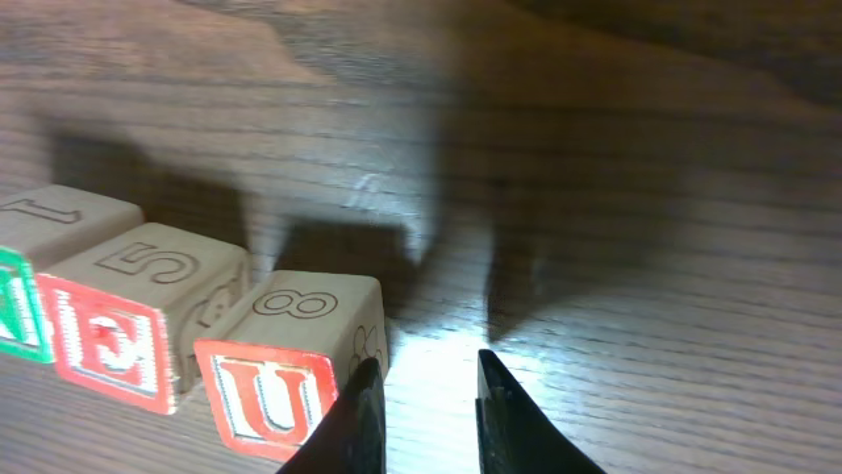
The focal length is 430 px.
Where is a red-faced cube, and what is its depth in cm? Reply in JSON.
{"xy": [282, 353], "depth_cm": 8.0}
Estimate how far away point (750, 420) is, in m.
0.10
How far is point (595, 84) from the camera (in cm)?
7.8
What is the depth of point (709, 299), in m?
0.09
